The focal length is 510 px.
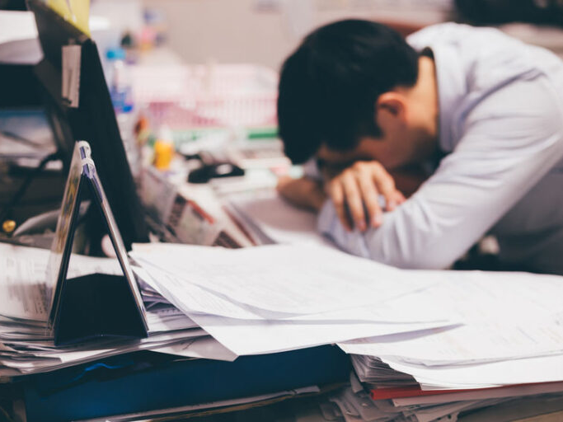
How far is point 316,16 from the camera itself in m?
3.07

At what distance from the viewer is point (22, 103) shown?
1401 mm

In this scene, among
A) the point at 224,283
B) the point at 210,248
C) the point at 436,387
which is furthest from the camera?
the point at 210,248

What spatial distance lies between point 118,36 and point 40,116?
309 millimetres

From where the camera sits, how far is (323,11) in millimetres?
3091

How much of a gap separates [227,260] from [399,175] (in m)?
0.50

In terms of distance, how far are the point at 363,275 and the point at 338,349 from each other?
167 millimetres

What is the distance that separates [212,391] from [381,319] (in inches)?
8.2

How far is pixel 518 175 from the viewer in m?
0.83

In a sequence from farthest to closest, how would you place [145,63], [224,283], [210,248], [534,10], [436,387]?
[534,10]
[145,63]
[210,248]
[224,283]
[436,387]

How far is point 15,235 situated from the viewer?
83 cm

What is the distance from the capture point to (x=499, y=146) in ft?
2.72

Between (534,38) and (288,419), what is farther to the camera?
(534,38)

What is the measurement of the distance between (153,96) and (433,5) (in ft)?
7.37

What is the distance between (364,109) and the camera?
3.15 ft

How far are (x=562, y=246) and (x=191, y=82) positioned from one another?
4.22 ft

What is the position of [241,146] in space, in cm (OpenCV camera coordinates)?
(-12, -19, 154)

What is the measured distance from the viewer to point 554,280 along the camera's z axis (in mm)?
764

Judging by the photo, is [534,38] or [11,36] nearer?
[11,36]

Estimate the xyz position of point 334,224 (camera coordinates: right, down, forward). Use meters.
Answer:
(0.10, 0.03, 0.95)

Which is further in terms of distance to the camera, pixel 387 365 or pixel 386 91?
pixel 386 91

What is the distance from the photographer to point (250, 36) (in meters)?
3.25

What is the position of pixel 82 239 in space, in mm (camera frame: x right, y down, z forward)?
(-314, 45, 813)
